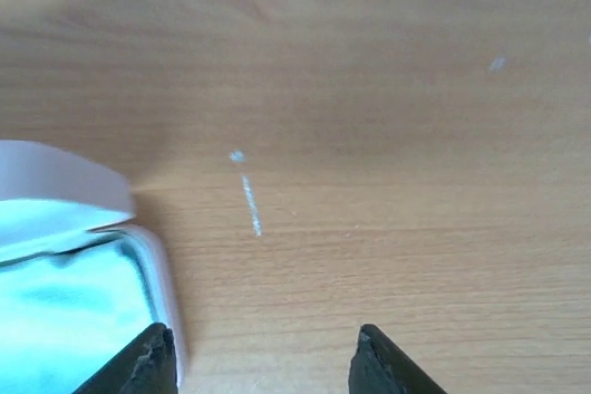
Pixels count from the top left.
The camera is separated from the light blue cleaning cloth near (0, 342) by 16.8 centimetres.
To point straight at the light blue cleaning cloth, the robot's hand shifts in its camera picture down.
The arm's lateral step to align the jaws with the light blue cleaning cloth is 10.1 centimetres left.
